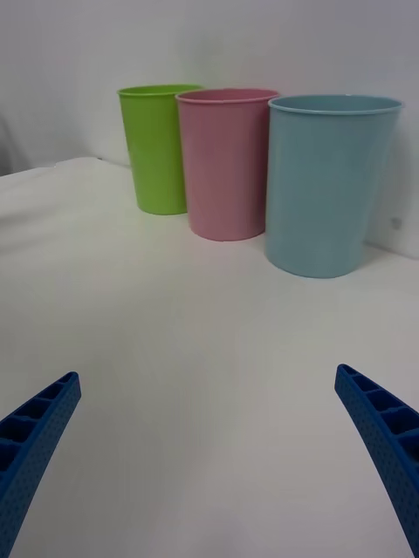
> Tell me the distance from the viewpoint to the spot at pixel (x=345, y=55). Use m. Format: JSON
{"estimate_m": 0.481}
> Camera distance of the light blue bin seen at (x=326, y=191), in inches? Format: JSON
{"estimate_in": 16.6}
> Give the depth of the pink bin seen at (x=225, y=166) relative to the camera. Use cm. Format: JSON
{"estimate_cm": 52.2}
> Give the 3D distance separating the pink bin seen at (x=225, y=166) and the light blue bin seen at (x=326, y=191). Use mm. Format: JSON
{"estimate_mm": 168}
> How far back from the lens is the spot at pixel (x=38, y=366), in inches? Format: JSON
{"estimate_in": 14.6}
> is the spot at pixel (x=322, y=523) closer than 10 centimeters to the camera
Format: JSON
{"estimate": false}
